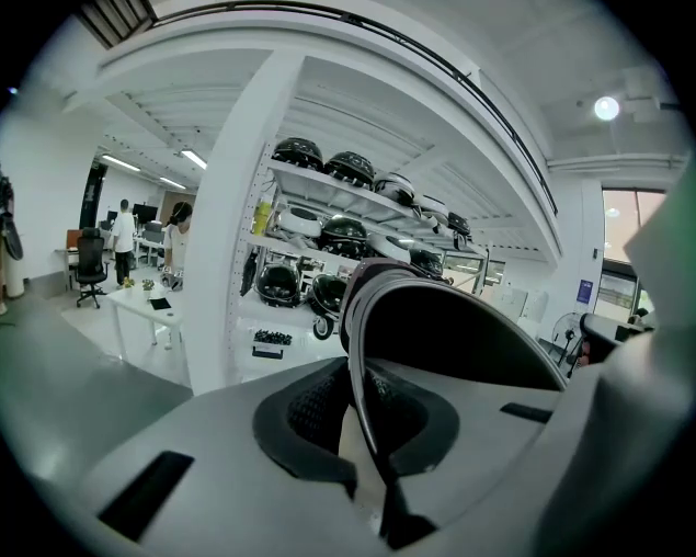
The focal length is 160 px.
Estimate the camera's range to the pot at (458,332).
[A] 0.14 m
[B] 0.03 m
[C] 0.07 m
A

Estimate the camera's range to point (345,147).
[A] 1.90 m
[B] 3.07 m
A

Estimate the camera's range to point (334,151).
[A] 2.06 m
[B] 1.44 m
A

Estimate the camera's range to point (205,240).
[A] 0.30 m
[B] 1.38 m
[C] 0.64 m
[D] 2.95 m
C

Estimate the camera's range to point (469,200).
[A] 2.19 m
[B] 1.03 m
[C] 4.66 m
A

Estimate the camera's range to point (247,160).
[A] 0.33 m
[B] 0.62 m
B

